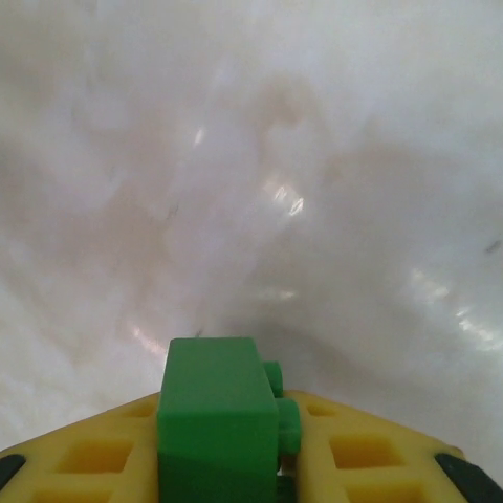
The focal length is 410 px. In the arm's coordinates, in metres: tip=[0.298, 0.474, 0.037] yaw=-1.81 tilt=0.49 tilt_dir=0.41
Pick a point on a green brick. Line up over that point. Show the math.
Green brick: at (215, 417)
Going straight down, the gripper lands at: (227, 411)
Offset right in the image: about 0.007 m (measured in the arm's xy plane; from this camera angle, the point appears left of the landing spot)
Offset up in the image: about 0.011 m
Image right, in the arm's axes = (cos(yaw), sin(yaw)) = (cos(-1.81), sin(-1.81)) = (-0.237, -0.972)
Image up, in the arm's axes = (-sin(yaw), cos(yaw)) = (0.972, -0.237)
Move = offset right * image right + offset up * image up = 0.007 * (-0.237, -0.972) + 0.011 * (0.972, -0.237) = (0.009, -0.009) m
Goal = tip + move = (0.298, 0.474) + (0.009, -0.009) = (0.307, 0.465) m
Distance to move = sqrt(0.009^2 + (-0.009)^2) = 0.013 m
Lined up already (within 0.02 m)? 0.013 < 0.02, so yes
